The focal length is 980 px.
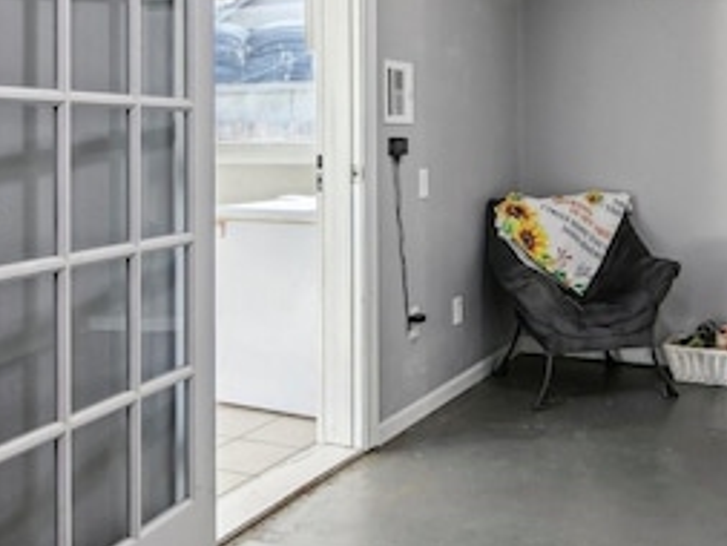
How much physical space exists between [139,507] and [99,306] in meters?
0.47

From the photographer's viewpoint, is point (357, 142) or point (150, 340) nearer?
point (150, 340)

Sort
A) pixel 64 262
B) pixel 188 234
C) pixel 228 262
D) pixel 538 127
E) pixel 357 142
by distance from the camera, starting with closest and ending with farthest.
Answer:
pixel 64 262 < pixel 188 234 < pixel 357 142 < pixel 228 262 < pixel 538 127

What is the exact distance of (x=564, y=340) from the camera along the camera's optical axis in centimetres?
397

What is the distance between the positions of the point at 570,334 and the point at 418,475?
3.46 feet

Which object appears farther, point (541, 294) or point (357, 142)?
point (541, 294)

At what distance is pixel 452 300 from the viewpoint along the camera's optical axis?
13.5 feet

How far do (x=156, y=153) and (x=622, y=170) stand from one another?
288 centimetres

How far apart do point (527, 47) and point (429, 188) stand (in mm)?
1269

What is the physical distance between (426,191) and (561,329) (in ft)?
2.57

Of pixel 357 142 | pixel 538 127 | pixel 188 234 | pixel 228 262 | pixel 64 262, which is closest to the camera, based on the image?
pixel 64 262

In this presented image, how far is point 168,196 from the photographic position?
7.62ft

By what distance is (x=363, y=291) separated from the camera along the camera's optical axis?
3423 mm

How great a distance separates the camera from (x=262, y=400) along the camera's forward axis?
4.03 metres

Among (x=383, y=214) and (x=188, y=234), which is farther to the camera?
(x=383, y=214)

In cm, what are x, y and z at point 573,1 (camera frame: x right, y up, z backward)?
(102, 132, -459)

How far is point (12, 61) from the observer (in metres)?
1.88

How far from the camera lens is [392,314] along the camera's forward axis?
3640 millimetres

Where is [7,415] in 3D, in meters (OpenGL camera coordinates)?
(-0.67, -0.26, -1.94)

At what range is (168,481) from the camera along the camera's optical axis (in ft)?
7.89

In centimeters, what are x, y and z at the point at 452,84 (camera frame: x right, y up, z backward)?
(38, 79, -403)

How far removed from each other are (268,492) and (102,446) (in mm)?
1010

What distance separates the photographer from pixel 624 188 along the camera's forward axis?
4.59 meters
